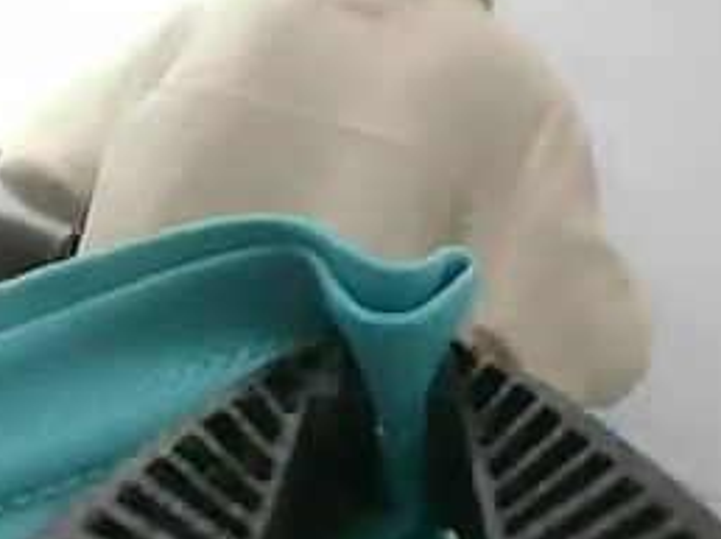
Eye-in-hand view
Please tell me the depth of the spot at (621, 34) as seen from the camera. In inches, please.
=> 56.0 in
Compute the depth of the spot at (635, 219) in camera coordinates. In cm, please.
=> 141.5 cm
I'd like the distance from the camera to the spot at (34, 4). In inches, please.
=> 94.9 in
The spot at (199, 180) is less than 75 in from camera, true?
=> yep
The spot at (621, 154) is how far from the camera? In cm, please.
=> 142.0 cm
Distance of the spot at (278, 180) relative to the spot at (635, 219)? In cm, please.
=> 55.9 cm
